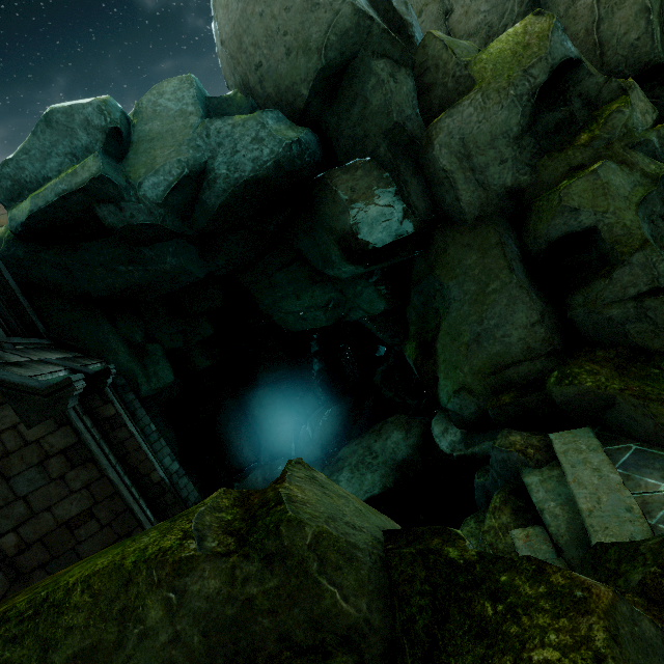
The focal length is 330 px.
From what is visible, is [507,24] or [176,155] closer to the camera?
[176,155]

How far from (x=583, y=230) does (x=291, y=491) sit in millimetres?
8505

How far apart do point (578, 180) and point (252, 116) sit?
8308 millimetres

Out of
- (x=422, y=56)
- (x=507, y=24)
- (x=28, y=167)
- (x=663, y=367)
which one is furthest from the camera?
(x=507, y=24)

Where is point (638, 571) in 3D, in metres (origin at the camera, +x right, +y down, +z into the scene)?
(3.10, 2.42, 3.36)

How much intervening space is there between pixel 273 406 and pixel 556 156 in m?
19.7

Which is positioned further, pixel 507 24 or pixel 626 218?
pixel 507 24

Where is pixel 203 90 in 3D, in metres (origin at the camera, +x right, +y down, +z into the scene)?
(-3.86, -7.27, 10.00)

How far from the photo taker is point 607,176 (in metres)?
7.45

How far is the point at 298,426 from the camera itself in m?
25.0

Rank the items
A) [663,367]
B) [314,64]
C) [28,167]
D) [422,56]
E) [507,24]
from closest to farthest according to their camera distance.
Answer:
1. [663,367]
2. [314,64]
3. [28,167]
4. [422,56]
5. [507,24]

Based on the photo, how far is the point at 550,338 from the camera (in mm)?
8375

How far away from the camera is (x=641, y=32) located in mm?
8828

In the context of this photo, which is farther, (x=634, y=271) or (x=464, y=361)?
(x=464, y=361)

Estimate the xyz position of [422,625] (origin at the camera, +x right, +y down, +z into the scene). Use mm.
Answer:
(647, 2088, 2365)

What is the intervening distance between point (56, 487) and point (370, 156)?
10.1 m

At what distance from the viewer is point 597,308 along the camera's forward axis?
298 inches

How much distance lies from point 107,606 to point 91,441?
4.21 meters

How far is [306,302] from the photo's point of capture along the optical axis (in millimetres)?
14594

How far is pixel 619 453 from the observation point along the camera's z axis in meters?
6.46

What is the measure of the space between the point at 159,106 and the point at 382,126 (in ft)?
20.5

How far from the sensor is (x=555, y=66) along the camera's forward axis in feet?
26.2

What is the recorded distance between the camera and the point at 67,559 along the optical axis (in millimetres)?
4984
